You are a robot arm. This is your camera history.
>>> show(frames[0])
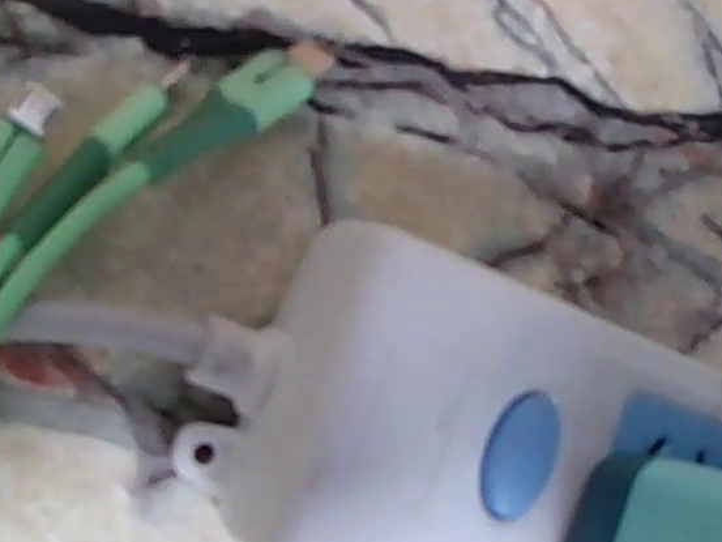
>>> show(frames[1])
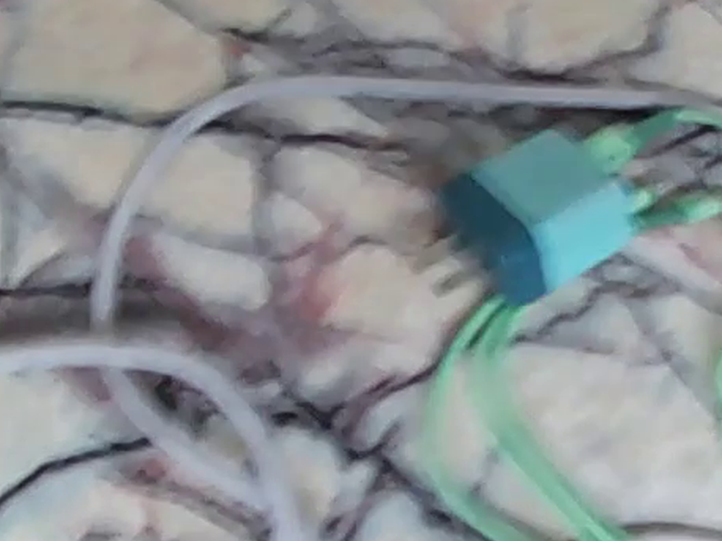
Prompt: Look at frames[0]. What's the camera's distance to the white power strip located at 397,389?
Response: ~11.4 centimetres.

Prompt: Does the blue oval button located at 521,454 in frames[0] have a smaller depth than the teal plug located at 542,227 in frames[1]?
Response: Yes.

